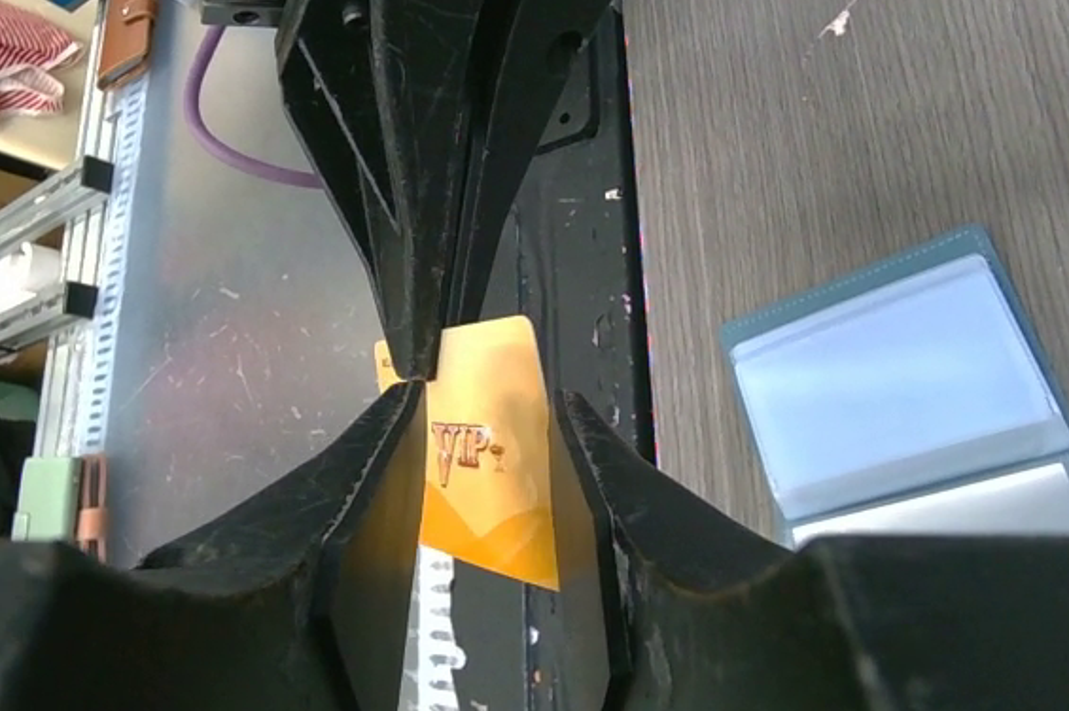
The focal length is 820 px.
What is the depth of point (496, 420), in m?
0.167
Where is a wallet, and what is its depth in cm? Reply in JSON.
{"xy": [133, 2], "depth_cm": 73.4}
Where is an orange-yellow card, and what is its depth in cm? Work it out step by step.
Pixel: (489, 490)
Edges: (478, 323), (489, 567)
Size in pixels = sqrt((489 - 478)**2 + (567 - 323)**2) = 244 px
Real size ~ 5.2 cm
Distance from the camera = focal length * real size / size in pixels = 820 * 5.2 / 244 = 17.5 cm
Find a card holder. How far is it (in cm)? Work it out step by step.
Pixel: (895, 386)
Edges: (772, 488), (1051, 376)
Size in pixels = sqrt((1051 - 772)**2 + (488 - 376)**2) = 301 px
Real size ~ 9.8 cm
Distance from the camera = focal length * real size / size in pixels = 820 * 9.8 / 301 = 26.7 cm
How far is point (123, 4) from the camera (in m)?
0.747
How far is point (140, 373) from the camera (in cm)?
62.2
